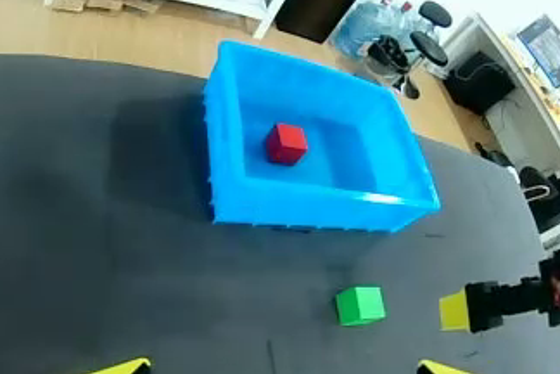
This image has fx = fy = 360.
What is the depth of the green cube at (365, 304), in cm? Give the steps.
Real size ~ 4.5 cm
Edge pixels: (334, 310), (383, 301)
Size in the image = sqrt((383 - 334)**2 + (310 - 301)**2) = 50 px
Distance = focal length * real size / size in the image = 360 * 4.5 / 50 = 32.4 cm
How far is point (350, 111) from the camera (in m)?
0.43
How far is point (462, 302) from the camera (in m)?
0.19
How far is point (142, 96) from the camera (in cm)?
32.8
